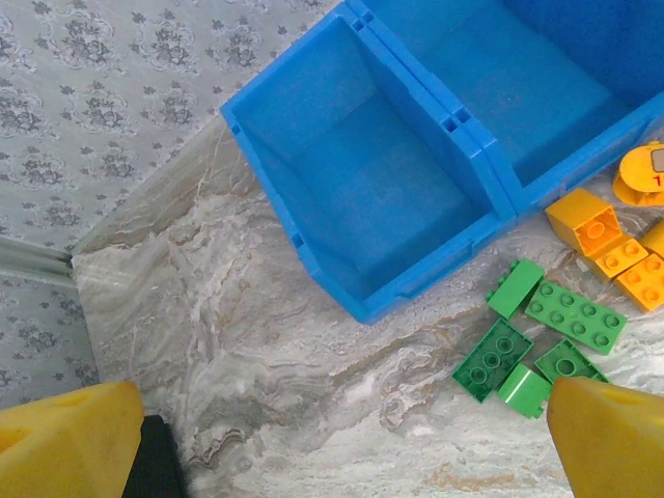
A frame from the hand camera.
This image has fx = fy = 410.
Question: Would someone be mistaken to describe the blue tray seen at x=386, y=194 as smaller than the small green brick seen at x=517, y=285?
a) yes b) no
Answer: a) yes

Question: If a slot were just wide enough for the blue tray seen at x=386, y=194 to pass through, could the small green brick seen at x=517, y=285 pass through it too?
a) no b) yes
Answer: b) yes

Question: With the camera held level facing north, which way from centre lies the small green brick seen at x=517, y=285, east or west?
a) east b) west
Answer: a) east

